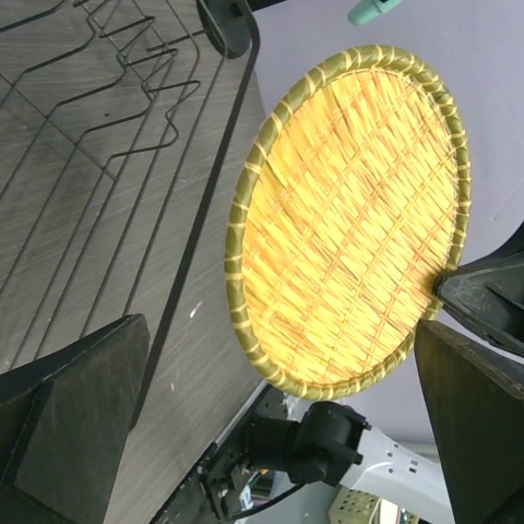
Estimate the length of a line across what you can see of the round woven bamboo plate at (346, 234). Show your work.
Real span: about 16.8 cm
Opposite edges: (282, 389), (413, 56)
Apparent span = sqrt((413 - 282)^2 + (389 - 56)^2) = 358 px
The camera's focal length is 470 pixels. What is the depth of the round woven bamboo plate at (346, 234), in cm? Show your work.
Distance = focal length * real span / apparent span = 470 * 16.8 / 358 = 22.1 cm
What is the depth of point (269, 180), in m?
0.195
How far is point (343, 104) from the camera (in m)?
0.210
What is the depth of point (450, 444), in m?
0.114
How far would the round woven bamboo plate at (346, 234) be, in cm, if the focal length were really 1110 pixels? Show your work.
Distance = focal length * real span / apparent span = 1110 * 16.8 / 358 = 52.1 cm
